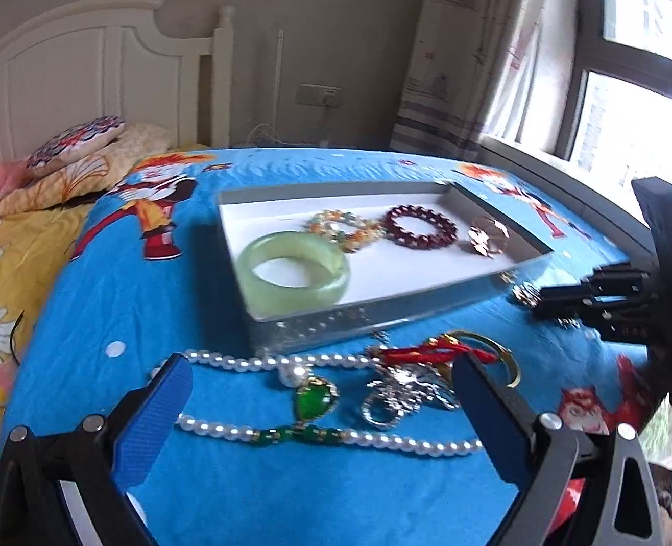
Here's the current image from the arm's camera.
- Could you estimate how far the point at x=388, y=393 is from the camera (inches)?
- Roughly 6 in.
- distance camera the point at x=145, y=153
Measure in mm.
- Somewhere near 779 mm.
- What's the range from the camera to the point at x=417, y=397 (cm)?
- The point at x=417, y=397 sits about 15 cm away.
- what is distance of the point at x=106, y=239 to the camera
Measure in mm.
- That's 238 mm.
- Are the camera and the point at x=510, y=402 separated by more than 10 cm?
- no
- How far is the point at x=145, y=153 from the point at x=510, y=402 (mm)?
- Estimated: 1022 mm.
